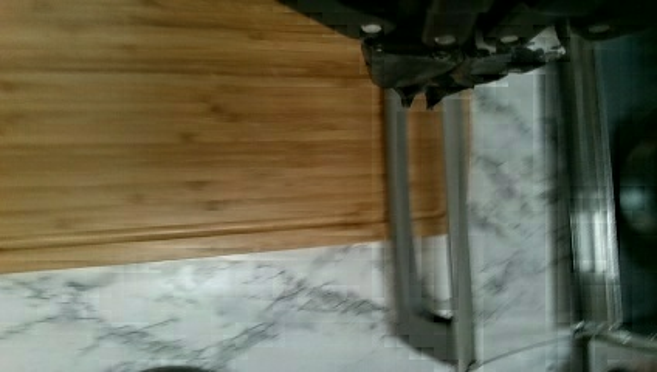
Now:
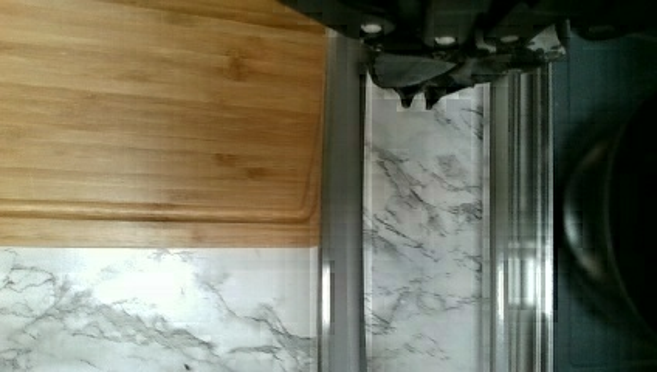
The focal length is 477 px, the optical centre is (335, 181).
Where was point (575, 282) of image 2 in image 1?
[635, 243]
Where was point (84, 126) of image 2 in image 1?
[299, 163]
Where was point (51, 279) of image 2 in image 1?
[281, 271]
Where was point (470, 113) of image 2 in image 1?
[544, 123]
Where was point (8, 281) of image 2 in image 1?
[254, 275]
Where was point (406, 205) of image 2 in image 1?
[505, 197]
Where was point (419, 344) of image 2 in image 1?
[523, 298]
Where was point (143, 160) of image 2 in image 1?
[337, 183]
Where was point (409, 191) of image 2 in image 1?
[506, 186]
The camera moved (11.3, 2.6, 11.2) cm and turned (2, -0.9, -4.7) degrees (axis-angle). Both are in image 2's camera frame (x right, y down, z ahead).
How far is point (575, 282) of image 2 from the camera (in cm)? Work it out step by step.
Same point in image 1: (635, 243)
Lens distortion: small
With the camera's turn undone = (635, 243) rotated by (-2, 0.9, 4.7) degrees = (641, 286)
Shift in x = 641 − 575 = 66 px
Pixels from centre = 641 − 335 = 306 px
Depth = (focal length × move right − pixels from centre × move ahead) / shift = (477 × 11.3 − 306 × 11.2) / 66 = (5390.1 − 3427.2) / 66 = 1962.9 / 66 = 29.7 cm
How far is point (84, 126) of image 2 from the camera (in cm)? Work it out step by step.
Same point in image 1: (299, 163)
Lens distortion: small
With the camera's turn undone = (299, 163) rotated by (-2, 0.9, 4.7) degrees = (307, 177)
Shift in x = 307 − 84 = 223 px
Pixels from centre = 307 − 335 = -28 px
Depth = (focal length × move right − pixels from centre × move ahead) / shift = (477 × 11.3 − (-28) × 11.2) / 223 = (5390.1 − (-313.6)) / 223 = 5703.7 / 223 = 25.6 cm
